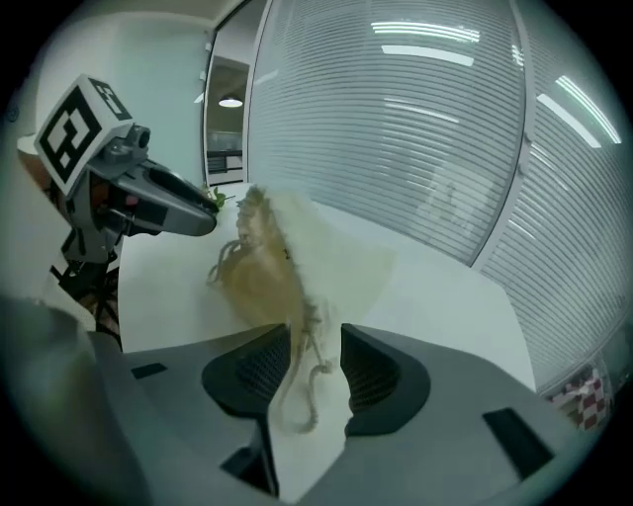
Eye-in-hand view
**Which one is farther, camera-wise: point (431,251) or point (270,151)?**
Point (270,151).

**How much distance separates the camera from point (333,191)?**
51.5 centimeters.

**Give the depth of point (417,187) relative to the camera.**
35.5 centimeters.

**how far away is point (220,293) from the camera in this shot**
17.2 centimeters.

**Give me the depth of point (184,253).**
21.8 centimeters.

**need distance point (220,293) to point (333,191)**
48.0 centimeters.

